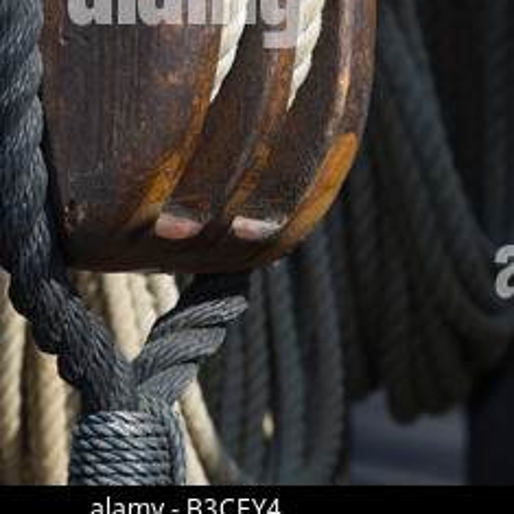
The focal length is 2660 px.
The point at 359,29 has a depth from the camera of 1.47 m.
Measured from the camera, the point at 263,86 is 1.41 m away.
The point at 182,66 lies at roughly 1.36 m from the camera.
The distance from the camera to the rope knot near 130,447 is 1.38 m.
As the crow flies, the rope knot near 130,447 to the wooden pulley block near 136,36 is 0.21 m.
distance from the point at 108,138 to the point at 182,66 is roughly 0.06 m
